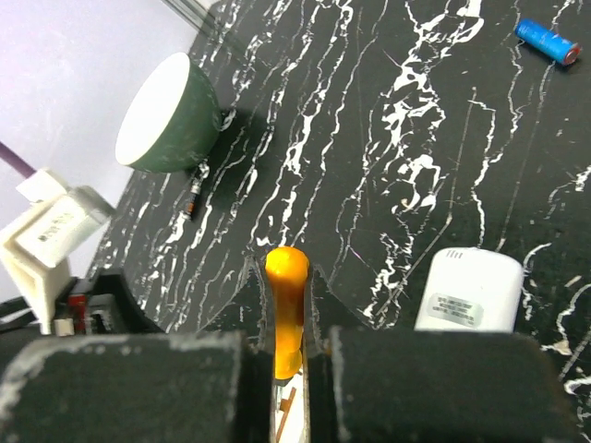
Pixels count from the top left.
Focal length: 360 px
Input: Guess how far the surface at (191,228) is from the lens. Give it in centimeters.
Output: Depth: 41.9 cm.
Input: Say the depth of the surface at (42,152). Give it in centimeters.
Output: I'd say 56.5 cm.
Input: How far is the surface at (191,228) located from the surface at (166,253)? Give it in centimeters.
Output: That's roughly 5.0 cm.
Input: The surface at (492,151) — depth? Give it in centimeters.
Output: Around 21.8 cm.
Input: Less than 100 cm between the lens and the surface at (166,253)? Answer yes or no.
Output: yes
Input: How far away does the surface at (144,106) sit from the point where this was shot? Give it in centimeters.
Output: 48.5 cm from the camera.
